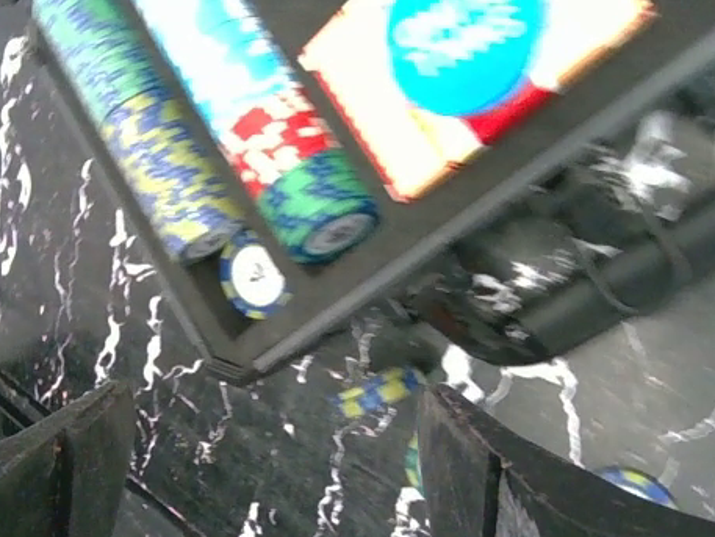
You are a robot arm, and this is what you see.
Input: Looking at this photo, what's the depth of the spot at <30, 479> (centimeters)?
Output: 9.1 centimeters or so.
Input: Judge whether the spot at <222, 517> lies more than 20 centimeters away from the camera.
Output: Yep.
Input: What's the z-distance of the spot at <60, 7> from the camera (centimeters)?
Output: Roughly 28.9 centimeters from the viewpoint.
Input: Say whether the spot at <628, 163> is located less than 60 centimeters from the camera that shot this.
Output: Yep.
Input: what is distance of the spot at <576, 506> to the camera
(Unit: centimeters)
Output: Roughly 7.8 centimeters.
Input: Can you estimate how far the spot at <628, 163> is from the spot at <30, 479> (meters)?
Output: Straight line: 0.230 meters.
